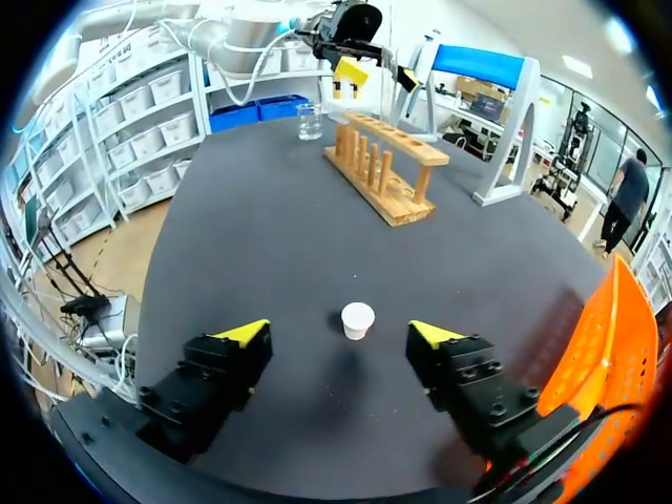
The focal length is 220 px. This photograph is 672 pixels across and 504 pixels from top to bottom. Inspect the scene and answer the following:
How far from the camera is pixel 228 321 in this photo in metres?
0.165

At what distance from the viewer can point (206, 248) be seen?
22.6 centimetres

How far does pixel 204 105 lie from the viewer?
127.3cm

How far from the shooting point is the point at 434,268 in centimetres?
21.0

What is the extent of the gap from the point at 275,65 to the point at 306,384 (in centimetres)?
193.1

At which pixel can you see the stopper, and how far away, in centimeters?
[358, 318], 14.5 centimeters

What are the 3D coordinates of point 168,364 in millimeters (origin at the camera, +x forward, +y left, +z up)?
(126, 148, -103)

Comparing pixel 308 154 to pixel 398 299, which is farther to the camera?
pixel 308 154

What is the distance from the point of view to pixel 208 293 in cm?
18.3

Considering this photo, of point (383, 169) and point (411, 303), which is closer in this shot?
point (411, 303)

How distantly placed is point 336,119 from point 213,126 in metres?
1.390

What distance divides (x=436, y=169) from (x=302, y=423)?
434mm

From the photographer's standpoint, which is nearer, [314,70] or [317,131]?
[317,131]

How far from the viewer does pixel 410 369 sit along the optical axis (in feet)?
0.459

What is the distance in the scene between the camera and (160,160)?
157.7 cm

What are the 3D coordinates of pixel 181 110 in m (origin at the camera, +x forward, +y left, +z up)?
(1.481, 1.597, 1.352)

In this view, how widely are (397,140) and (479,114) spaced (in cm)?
209.1

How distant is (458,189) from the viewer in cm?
33.1
